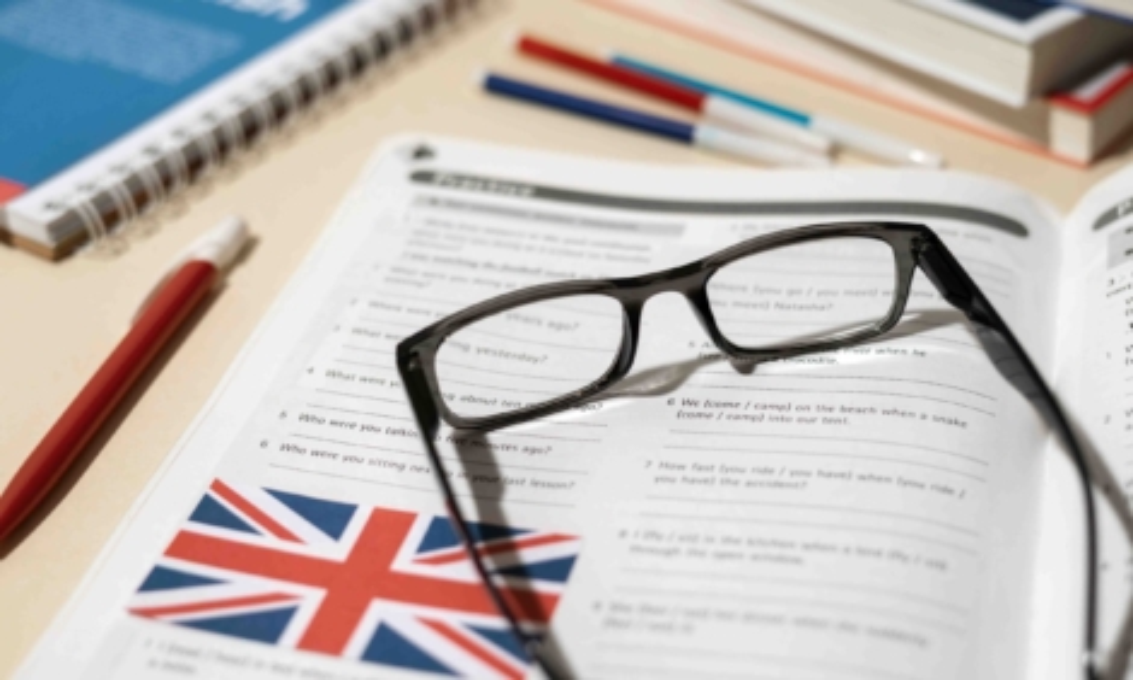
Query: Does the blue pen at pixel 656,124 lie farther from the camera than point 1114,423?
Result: Yes
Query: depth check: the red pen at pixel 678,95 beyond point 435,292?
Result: Yes
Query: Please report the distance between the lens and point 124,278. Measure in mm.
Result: The camera sees point 124,278 at a depth of 639 mm.
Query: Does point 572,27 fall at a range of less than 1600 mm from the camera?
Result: Yes
